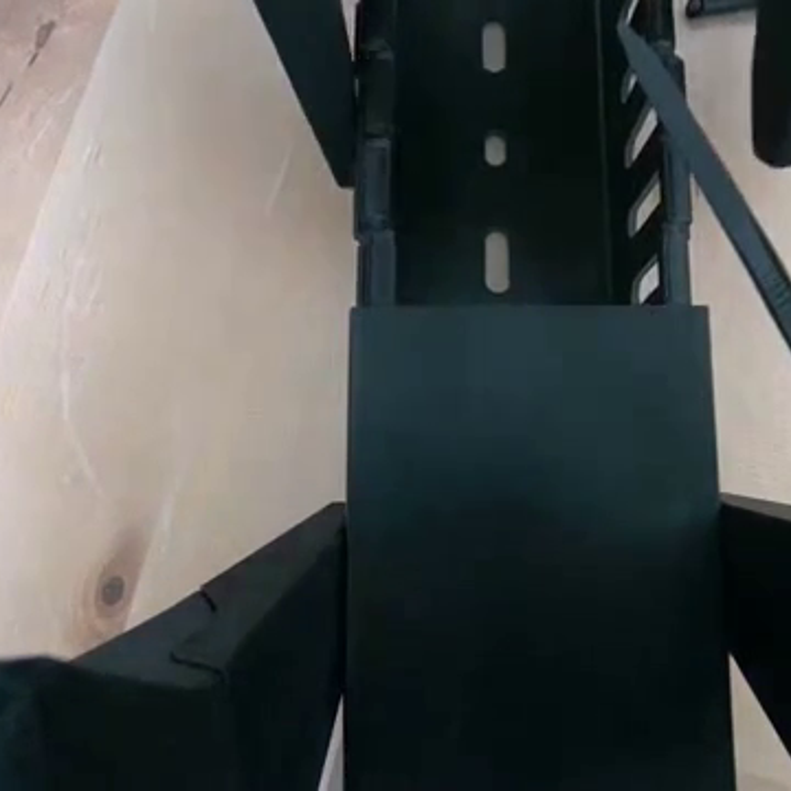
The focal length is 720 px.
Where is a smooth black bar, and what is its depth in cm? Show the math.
Position in the image: (537, 669)
Endpoints: (350, 548), (715, 548)
Size in the image = 715 - 350 = 365 px
True size ≈ 4.7 cm
Depth = focal length × true size / size in the image = 720 × 4.7 / 365 = 9.3 cm
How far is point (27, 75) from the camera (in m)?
0.15
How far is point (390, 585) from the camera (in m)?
0.09
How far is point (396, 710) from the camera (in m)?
0.09
